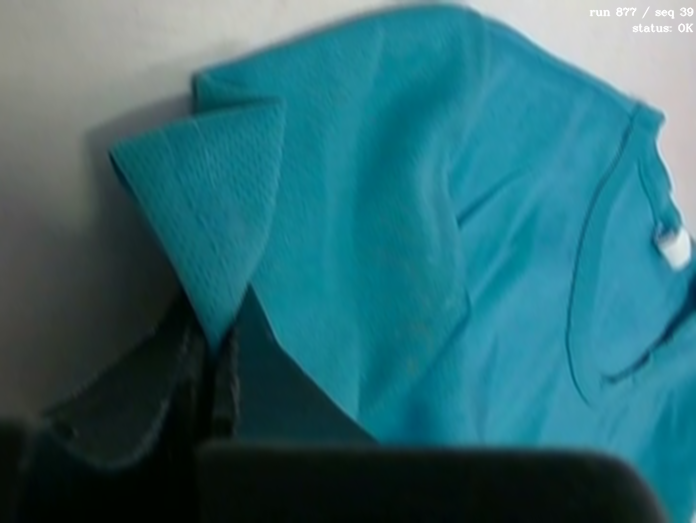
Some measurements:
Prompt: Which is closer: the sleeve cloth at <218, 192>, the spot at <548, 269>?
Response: The sleeve cloth at <218, 192>.

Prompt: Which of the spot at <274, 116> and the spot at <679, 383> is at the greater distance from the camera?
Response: The spot at <679, 383>.

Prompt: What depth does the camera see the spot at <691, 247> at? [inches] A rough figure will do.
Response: About 15 inches.

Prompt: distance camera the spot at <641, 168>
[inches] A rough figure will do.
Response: About 12 inches.

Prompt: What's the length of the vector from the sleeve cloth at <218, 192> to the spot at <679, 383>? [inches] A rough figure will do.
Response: About 14 inches.

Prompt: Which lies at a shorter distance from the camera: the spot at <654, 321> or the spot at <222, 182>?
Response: The spot at <222, 182>.

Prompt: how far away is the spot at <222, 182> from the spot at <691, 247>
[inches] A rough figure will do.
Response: About 13 inches.

